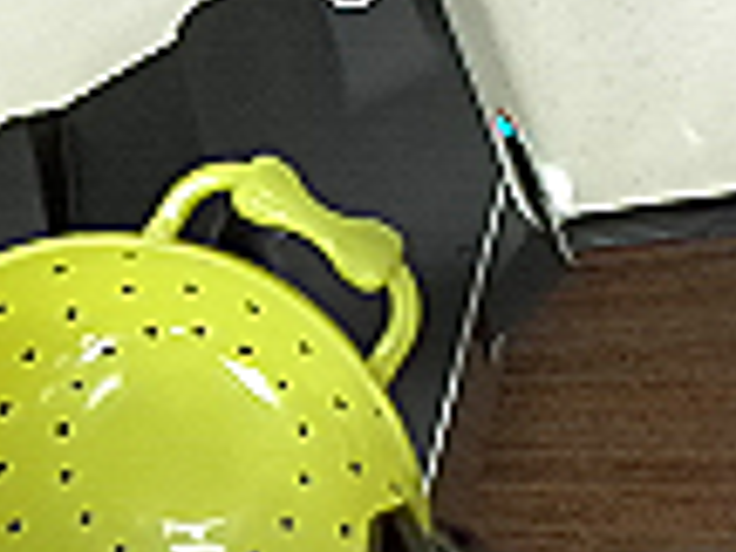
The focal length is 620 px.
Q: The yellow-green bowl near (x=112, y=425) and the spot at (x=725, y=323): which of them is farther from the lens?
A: the spot at (x=725, y=323)
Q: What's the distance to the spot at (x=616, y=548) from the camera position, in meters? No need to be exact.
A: 0.65 m
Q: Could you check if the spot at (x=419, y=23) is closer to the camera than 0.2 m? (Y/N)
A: N
